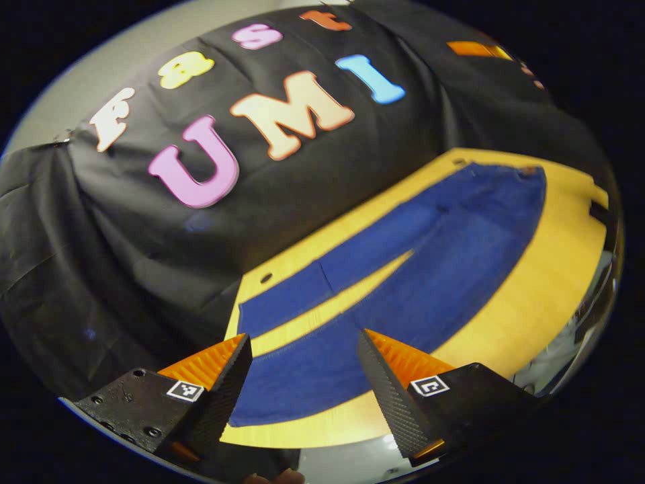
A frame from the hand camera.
Looking from the camera, how much further away is point (x=272, y=177) than point (x=355, y=360)?
31.4 centimeters
Looking from the camera, how much further away is point (x=218, y=185) than point (x=320, y=374)?
28.3 centimeters
Looking from the camera, how much further away is point (x=226, y=193) than point (x=420, y=251)?
17.8 centimeters
Report the depth value at point (x=277, y=290).
57.0 centimeters
Not the pixel distance, the real one: how far is point (x=226, y=193) from point (x=420, y=251)?
55.6 centimeters
